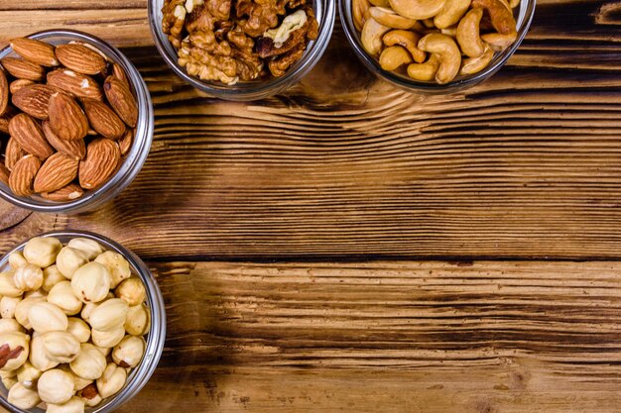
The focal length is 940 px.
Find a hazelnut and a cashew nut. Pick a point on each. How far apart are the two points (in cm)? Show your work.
Hazelnut: at (91, 282), depth ~ 35.6 cm
Cashew nut: at (443, 55), depth ~ 35.7 cm
Difference in the image plane ~ 15.9 cm
Depth difference = 35.7 - 35.6 = 0.1 cm
Straight-line distance = sqrt(difference in the image plane**2 + depth difference**2) = sqrt(15.9**2 + 0.1**2) = 15.9 cm
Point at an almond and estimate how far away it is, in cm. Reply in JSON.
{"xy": [75, 83], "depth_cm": 36.5}
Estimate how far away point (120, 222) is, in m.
0.407
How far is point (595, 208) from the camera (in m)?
0.401
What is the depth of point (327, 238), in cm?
40.5
